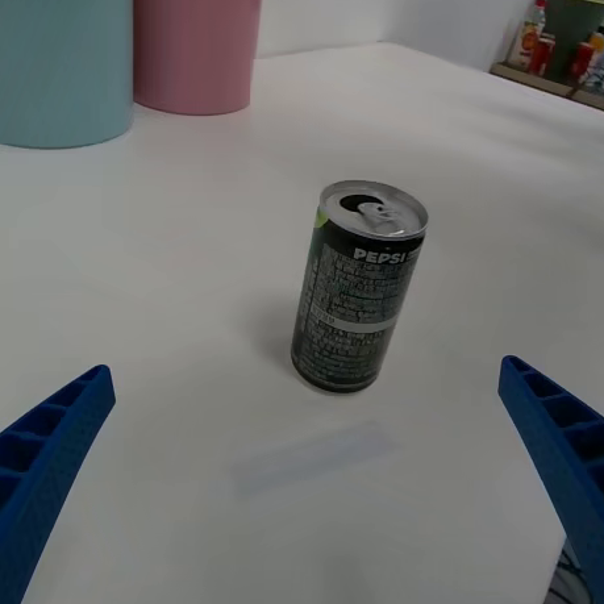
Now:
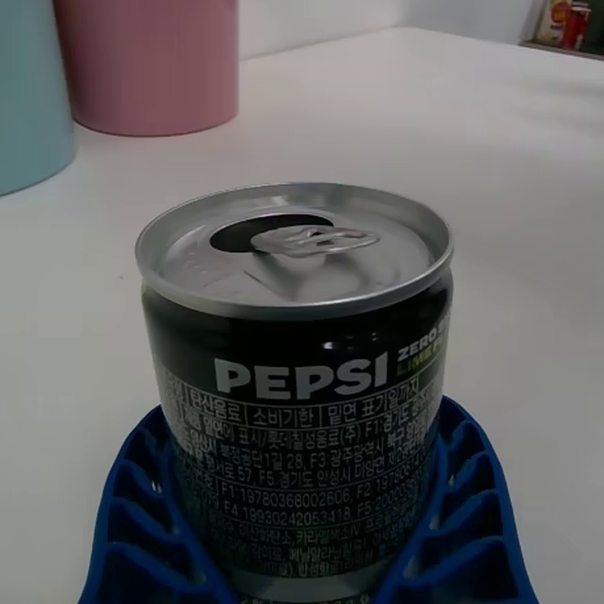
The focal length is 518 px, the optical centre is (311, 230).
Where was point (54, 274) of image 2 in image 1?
[134, 199]
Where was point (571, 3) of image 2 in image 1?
[540, 34]
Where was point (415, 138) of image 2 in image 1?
[380, 138]
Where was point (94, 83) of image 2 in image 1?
[148, 71]
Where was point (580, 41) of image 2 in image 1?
[544, 69]
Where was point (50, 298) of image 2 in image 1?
[135, 212]
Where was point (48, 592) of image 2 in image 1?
[164, 337]
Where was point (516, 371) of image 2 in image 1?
[416, 279]
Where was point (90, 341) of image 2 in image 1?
[164, 237]
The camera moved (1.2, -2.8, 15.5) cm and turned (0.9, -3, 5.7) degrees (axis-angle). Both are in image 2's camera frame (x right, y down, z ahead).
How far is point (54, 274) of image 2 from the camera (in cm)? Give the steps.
In image 1: (134, 199)
Lens distortion: small
Corrected for the turn = (134, 199) rotated by (-0.9, 3, -5.7) degrees = (162, 224)
Parallax in x = 162 - 54 = 108 px
Pixels from centre = 162 - 311 = -149 px
Depth = (focal length * move right - pixels from centre * move ahead) / parallax = (518 * 1.2 - (-149) * 15.5) / 108 = (621.6 - (-2309.5)) / 108 = 2931.1 / 108 = 27.1 cm
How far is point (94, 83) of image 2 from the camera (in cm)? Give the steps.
In image 1: (148, 71)
Lens distortion: small
Corrected for the turn = (148, 71) rotated by (-0.9, 3, -5.7) degrees = (164, 98)
Parallax in x = 164 - 94 = 70 px
Pixels from centre = 164 - 311 = -147 px
Depth = (focal length * move right - pixels from centre * move ahead) / parallax = (518 * 1.2 - (-147) * 15.5) / 70 = (621.6 - (-2278.5)) / 70 = 2900.1 / 70 = 41.4 cm
